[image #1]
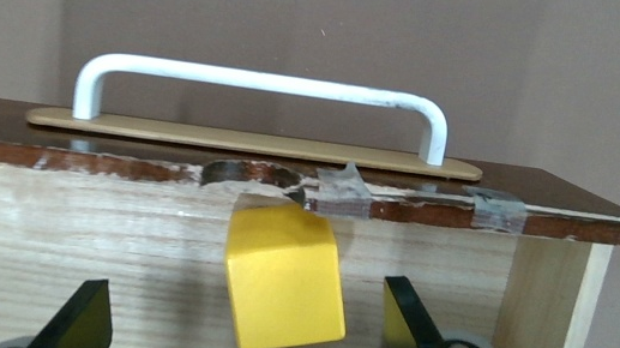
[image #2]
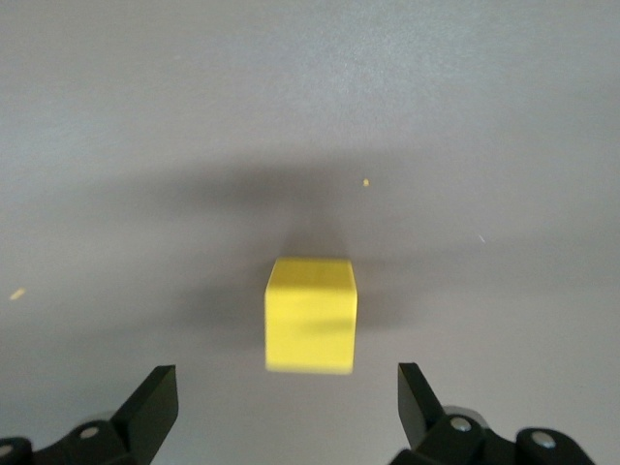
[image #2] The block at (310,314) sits 1.7 inches from the gripper's fingertips.
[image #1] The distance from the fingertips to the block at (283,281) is 1.5 inches.
